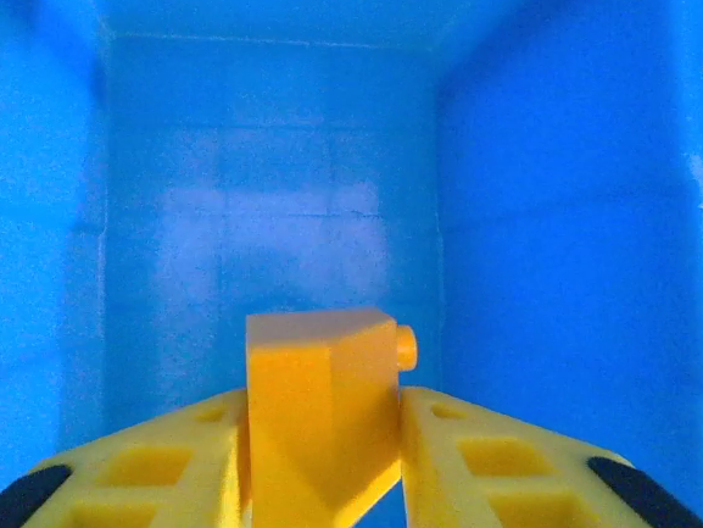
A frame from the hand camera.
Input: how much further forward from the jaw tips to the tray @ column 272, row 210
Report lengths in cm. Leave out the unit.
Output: 9.5
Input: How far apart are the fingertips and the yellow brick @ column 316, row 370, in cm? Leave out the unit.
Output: 2.4
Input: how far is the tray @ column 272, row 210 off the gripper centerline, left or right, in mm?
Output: left 20
